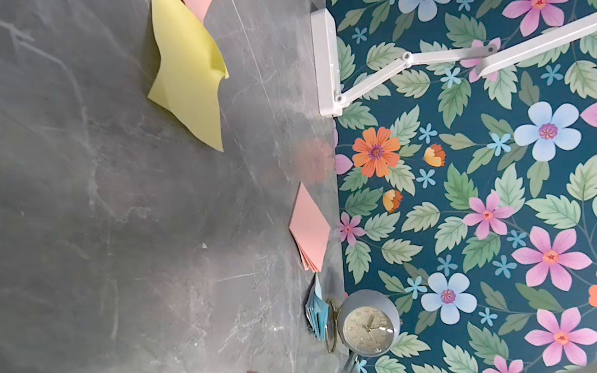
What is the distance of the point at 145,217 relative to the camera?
0.648ft

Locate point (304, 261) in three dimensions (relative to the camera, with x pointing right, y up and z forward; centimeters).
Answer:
(0.6, -8.7, 45.2)

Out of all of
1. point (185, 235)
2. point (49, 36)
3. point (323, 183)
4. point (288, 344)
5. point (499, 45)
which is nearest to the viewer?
point (49, 36)

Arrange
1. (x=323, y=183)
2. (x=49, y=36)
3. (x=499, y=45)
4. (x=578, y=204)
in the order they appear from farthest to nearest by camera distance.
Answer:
(x=499, y=45) → (x=578, y=204) → (x=323, y=183) → (x=49, y=36)

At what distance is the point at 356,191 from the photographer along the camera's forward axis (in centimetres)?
74.2

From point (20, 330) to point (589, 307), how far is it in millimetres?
764

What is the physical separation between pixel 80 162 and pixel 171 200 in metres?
0.064

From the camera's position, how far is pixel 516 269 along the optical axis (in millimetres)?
652

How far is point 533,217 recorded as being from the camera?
0.648 meters

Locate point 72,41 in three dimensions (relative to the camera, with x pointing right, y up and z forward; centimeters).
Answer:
(-10.1, 5.9, 16.9)

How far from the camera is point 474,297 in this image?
67.0cm

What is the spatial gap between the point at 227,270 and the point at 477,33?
0.621 m

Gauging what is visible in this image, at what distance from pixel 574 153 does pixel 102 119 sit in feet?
2.299

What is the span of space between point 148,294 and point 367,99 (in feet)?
2.042

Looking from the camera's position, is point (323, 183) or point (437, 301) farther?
point (437, 301)

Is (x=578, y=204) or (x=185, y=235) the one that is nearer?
(x=185, y=235)

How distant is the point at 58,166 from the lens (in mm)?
152

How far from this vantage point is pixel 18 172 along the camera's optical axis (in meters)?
0.136

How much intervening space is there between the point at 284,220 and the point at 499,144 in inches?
17.94

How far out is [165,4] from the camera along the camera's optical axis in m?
0.237

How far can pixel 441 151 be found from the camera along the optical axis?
699mm

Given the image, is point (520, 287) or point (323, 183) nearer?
point (323, 183)

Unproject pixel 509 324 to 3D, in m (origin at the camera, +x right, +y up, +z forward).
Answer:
(0.361, -0.227, 0.650)
